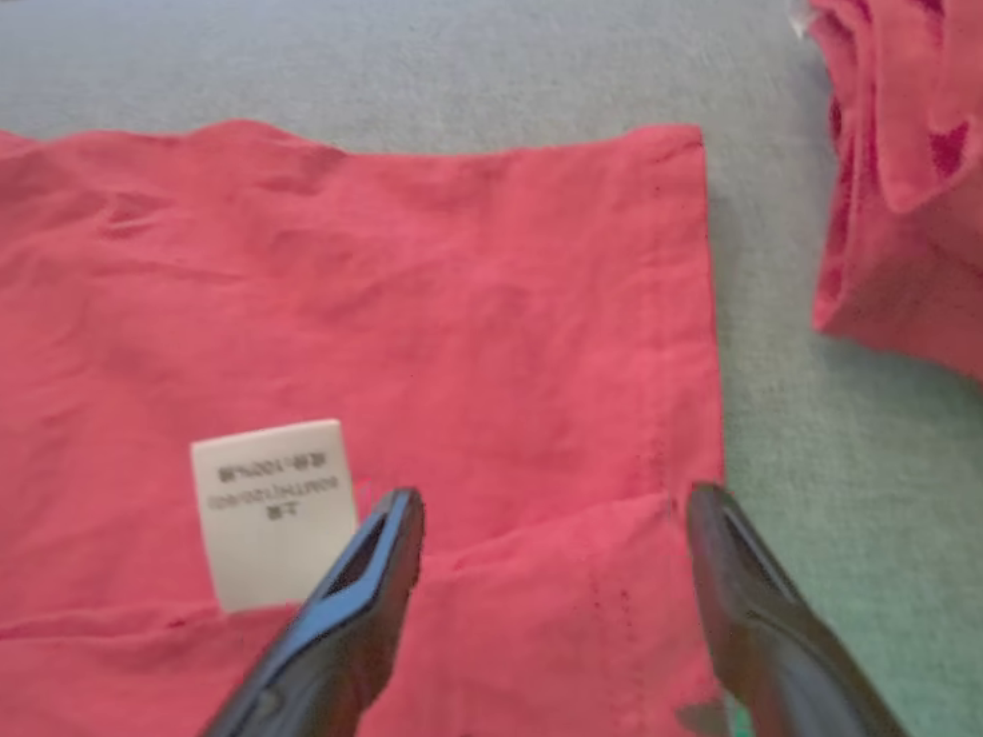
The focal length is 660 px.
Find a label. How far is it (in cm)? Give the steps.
Pixel: (278, 513)
Edges: (202, 529), (353, 502)
Apparent size = √((353 − 202)² + (529 − 502)²) = 153 px
Physical size ≈ 2.6 cm
Distance from the camera = focal length × physical size ÷ apparent size = 660 × 2.6 ÷ 153 = 11.2 cm
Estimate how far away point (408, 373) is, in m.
0.149
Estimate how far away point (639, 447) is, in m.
0.136
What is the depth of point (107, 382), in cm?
15.4
